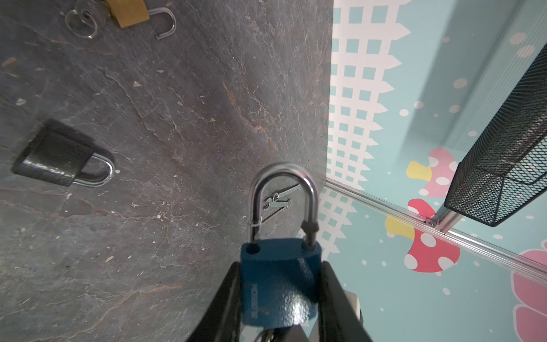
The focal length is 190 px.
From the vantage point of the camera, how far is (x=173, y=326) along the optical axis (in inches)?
12.01

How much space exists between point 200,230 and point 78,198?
0.513ft

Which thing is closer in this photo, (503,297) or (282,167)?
(282,167)

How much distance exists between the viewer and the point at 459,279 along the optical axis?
1.974 feet

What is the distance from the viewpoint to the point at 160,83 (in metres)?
0.183

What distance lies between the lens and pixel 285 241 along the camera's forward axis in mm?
92

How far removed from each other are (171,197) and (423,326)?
74.9 centimetres

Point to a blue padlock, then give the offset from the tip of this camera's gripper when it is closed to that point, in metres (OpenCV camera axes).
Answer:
(278,284), offset (0.001, -0.002, -0.010)

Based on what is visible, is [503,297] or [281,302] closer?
[281,302]

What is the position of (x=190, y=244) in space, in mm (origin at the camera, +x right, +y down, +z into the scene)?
(-128, 110, 282)

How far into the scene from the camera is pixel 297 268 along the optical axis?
0.083 m

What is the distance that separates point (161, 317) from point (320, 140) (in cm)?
53.6

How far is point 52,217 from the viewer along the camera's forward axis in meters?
0.150

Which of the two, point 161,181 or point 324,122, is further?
point 324,122

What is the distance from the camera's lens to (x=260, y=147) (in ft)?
1.162

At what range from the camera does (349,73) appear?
53.1cm

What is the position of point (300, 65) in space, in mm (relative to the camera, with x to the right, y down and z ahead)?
(47, -185, 378)

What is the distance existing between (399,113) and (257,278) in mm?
591
